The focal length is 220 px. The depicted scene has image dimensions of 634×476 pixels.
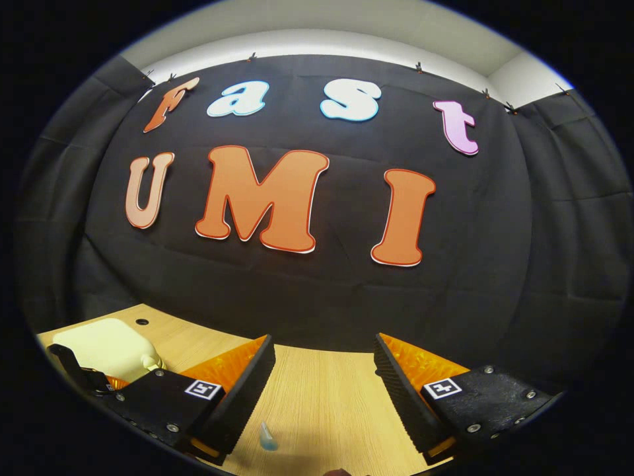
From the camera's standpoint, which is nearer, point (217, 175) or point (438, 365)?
point (438, 365)

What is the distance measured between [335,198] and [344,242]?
5.36 inches

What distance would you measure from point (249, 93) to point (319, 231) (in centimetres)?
61.7

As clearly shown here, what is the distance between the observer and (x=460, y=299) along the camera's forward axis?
0.561 metres

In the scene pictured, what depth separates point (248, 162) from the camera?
1.766ft

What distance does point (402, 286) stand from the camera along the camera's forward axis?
0.564 m

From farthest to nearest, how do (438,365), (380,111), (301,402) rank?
(380,111), (301,402), (438,365)

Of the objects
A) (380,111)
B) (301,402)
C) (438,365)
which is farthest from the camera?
(380,111)

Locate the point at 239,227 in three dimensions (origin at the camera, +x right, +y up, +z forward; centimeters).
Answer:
(-21.2, 3.5, 55.0)

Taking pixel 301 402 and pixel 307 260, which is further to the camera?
pixel 307 260

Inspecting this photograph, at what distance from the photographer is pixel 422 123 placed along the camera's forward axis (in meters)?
0.513

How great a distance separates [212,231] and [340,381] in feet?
1.972

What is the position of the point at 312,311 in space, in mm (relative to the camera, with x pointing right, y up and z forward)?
(-16, -245, 585)

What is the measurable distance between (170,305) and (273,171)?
0.638m

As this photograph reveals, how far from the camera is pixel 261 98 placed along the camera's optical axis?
0.547 meters

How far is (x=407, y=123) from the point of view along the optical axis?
0.516 meters

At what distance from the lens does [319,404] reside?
0.347 meters

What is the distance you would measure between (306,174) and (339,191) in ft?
0.338

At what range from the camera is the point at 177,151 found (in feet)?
1.779

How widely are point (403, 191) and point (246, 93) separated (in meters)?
0.662

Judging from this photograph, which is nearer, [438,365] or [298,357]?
[438,365]

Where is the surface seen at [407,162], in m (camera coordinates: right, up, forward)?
(0.254, 0.246, 0.526)

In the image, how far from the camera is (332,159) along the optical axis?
0.533 metres
